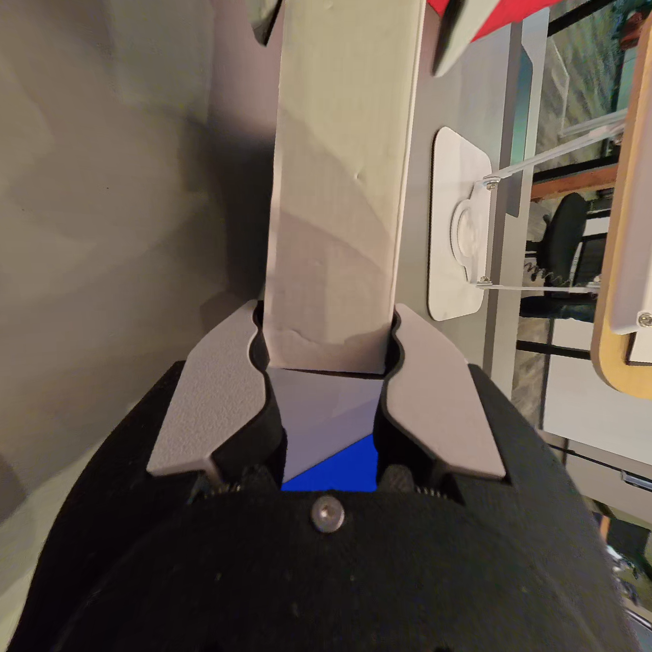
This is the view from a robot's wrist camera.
What's the range from the camera to the box @ (338, 183) in centimetres?
10.4

Where along the depth axis is pixel (200, 218), counting from the camera in centimetres?
16.0

Which one's nearer, pixel (498, 230) or pixel (465, 38)?
pixel (465, 38)

Give the range difference of pixel (523, 225) relative to pixel (107, 5). Give it in centimetres.
42.0

